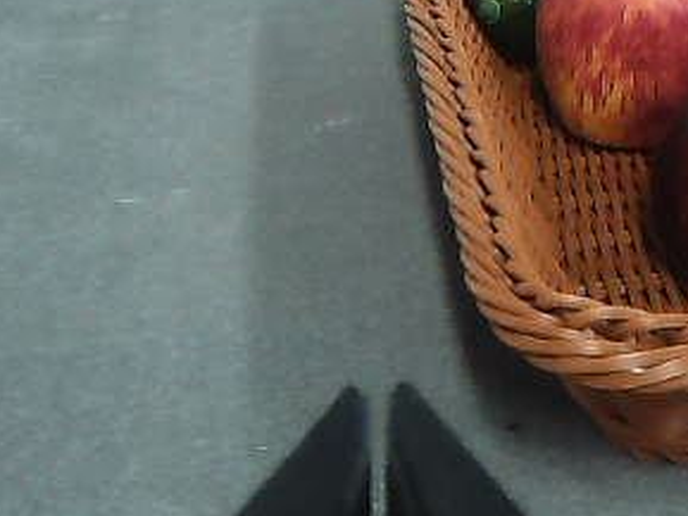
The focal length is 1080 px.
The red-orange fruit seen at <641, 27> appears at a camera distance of 313 mm.
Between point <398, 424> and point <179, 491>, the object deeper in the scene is point <179, 491>.
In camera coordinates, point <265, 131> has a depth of 398 mm.
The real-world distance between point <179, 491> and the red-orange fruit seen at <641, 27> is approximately 183 mm.
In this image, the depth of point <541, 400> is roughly 282 mm.
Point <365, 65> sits 434 mm from the camera.
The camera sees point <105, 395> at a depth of 296 mm.
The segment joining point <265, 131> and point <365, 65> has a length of 61 mm.
